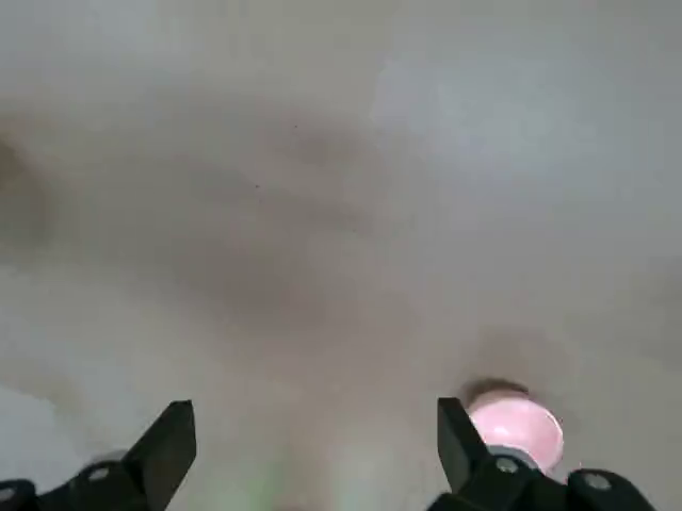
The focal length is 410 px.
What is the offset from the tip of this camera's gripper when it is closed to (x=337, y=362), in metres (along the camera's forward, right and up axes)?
(0.423, 0.001, -0.093)

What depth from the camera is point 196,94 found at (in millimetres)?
490

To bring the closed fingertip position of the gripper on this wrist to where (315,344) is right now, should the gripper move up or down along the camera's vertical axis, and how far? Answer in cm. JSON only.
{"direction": "down", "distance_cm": 6.7}

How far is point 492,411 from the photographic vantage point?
0.549 meters

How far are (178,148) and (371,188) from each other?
9.69 inches

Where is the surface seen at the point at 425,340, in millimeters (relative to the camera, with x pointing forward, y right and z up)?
(551, 111, -111)

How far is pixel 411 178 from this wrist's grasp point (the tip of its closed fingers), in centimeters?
37.5

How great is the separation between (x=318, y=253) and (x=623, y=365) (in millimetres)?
419

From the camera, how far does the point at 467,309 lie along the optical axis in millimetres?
530

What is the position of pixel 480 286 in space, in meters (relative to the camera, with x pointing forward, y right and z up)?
(0.519, 0.173, -0.037)

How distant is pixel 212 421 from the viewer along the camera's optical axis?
2.098 ft

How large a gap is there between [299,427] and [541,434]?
336 millimetres

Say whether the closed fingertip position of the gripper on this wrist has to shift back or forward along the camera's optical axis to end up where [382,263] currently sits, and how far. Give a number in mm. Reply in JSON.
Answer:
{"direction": "forward", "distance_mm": 371}

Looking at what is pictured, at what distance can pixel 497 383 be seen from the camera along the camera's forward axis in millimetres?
555

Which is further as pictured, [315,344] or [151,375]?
[151,375]

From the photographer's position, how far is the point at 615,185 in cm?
46.1

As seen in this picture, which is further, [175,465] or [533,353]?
[533,353]

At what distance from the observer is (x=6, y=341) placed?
64.3cm

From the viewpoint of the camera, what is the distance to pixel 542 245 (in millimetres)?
492

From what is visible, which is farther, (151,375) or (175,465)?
(151,375)

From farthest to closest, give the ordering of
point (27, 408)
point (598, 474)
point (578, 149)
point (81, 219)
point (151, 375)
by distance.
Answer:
point (27, 408) > point (151, 375) > point (81, 219) > point (578, 149) > point (598, 474)

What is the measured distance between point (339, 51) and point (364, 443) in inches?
21.00

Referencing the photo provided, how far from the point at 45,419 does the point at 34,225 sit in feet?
1.124

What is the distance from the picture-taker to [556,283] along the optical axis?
504mm

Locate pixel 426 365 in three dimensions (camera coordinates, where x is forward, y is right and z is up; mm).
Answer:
(562, 115, -148)

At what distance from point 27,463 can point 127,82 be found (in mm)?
683

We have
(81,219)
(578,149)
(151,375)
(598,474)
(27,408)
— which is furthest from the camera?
(27,408)
